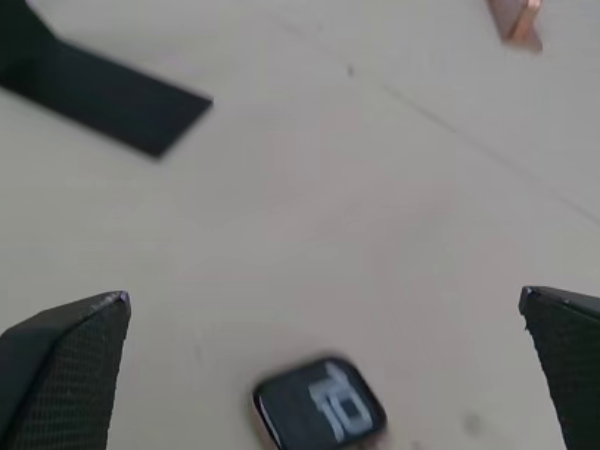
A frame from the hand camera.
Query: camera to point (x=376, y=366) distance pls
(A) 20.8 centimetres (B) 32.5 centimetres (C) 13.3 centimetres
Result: (A)
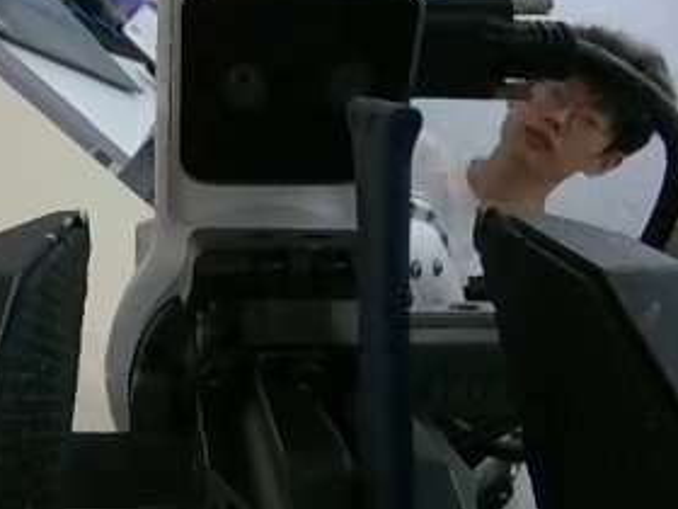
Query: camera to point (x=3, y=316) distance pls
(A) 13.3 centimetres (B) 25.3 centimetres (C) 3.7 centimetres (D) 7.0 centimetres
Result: (D)
